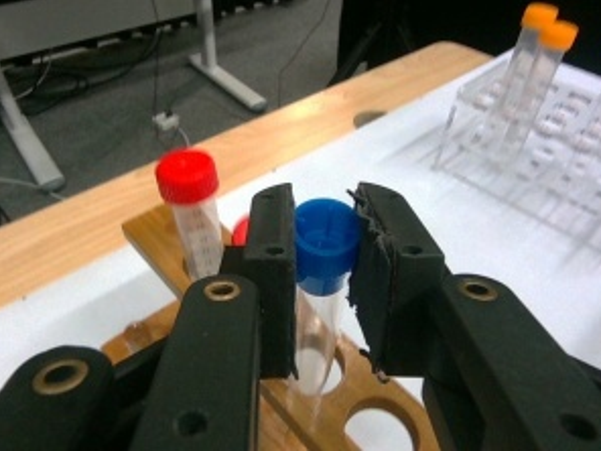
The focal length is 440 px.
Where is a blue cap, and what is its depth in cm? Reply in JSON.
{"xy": [325, 218], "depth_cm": 10.0}
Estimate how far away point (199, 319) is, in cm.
6.3
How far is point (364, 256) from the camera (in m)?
0.092
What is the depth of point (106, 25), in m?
1.511
